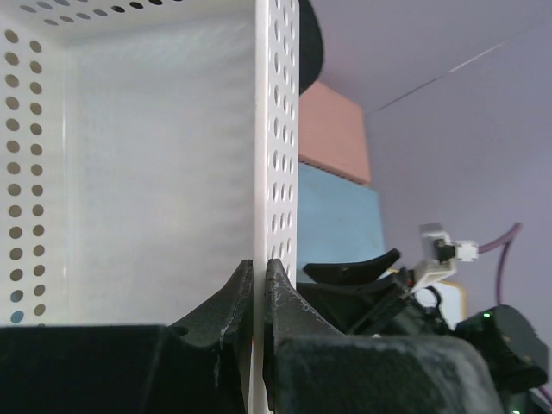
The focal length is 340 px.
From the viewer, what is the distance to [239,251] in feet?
0.689

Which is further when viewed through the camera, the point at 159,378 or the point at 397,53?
the point at 397,53

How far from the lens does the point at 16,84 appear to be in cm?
22.1

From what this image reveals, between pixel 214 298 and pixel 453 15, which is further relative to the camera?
pixel 453 15

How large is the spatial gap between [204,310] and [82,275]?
0.634ft

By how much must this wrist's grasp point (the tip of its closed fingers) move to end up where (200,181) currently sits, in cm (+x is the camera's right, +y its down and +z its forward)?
(-4.3, -4.3, 6.9)

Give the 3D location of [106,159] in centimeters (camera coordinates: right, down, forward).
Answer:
(-12.2, -3.5, 23.4)

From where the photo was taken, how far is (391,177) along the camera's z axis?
0.896 m

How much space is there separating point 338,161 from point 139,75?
1.622ft

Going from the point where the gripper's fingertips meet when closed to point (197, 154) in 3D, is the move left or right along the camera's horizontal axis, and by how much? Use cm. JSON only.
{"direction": "left", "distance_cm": 4.6}

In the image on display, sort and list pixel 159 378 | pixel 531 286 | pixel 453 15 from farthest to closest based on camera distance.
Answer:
pixel 531 286, pixel 453 15, pixel 159 378

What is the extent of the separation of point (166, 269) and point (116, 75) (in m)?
0.140

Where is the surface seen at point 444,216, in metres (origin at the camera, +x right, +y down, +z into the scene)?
(0.388, 0.014, 0.788)

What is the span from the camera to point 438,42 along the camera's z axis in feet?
2.234

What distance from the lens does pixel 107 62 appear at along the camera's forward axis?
0.235 metres

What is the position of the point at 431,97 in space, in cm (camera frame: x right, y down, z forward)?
(37.5, -27.7, 82.4)

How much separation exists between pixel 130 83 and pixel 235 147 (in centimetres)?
9.2

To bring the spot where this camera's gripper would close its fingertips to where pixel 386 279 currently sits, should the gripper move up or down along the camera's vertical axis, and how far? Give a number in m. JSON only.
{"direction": "down", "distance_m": 0.045}

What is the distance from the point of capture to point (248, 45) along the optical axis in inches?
8.29

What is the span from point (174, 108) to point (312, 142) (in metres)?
0.435

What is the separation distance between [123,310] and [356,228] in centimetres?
49.9

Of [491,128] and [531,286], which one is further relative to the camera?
[491,128]

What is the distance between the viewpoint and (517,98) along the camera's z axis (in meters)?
0.690

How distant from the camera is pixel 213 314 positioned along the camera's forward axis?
85 millimetres

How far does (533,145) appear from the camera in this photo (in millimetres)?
665

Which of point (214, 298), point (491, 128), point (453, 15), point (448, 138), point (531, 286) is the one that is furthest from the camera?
point (448, 138)

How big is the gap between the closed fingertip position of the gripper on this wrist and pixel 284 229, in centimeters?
2.3
